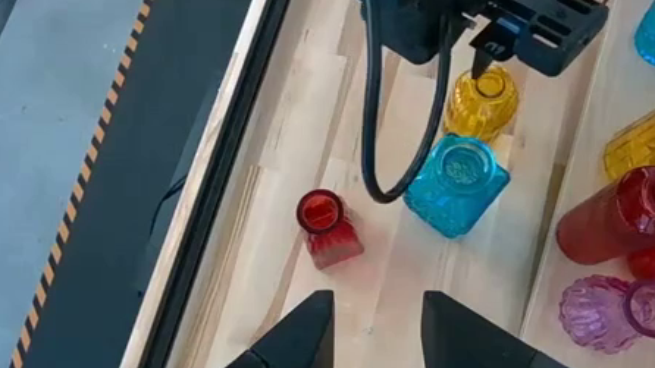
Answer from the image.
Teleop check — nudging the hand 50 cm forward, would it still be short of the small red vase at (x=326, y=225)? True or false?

false

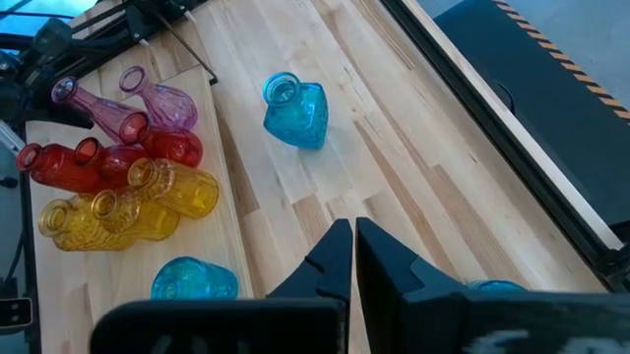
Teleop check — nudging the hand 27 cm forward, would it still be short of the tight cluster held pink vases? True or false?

true

